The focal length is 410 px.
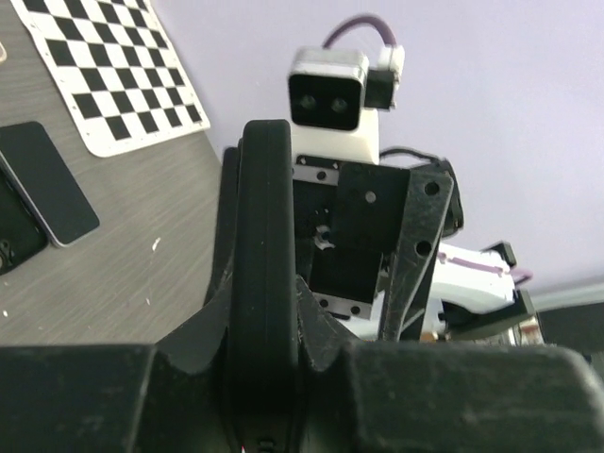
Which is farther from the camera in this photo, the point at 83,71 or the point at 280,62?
the point at 280,62

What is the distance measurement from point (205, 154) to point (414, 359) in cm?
78.9

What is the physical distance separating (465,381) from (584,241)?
2.921 feet

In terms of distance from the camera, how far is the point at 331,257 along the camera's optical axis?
254 millimetres

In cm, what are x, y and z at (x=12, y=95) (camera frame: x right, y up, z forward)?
(-33.3, 15.1, 44.0)

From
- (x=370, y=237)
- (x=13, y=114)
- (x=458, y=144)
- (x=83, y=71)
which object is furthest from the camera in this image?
(x=458, y=144)

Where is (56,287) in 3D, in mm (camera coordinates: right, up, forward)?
(-269, -67, 423)

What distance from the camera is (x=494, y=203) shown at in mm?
780

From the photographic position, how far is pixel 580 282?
80.6cm

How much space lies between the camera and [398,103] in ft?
2.436

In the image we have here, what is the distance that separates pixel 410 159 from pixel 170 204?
443 millimetres

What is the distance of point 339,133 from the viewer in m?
0.247

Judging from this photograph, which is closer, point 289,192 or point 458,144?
point 289,192

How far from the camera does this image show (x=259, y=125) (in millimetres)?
111

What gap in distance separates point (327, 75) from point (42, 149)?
1.279 feet

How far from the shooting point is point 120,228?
1.736 feet

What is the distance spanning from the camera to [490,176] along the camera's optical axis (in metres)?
0.761
